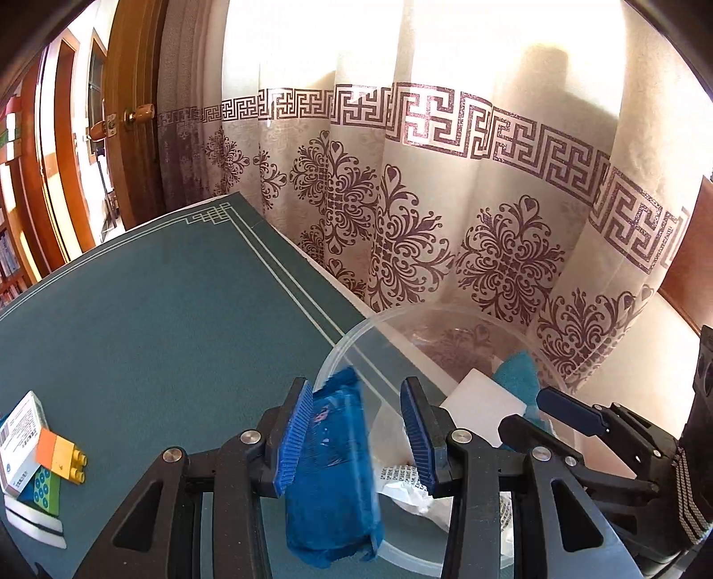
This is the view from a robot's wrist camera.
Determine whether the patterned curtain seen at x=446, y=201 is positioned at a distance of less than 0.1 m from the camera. nope
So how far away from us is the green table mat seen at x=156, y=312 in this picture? about 0.238 m
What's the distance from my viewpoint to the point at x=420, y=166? about 0.173 m
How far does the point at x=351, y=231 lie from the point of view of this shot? about 0.336 m
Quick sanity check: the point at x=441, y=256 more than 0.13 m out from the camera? yep
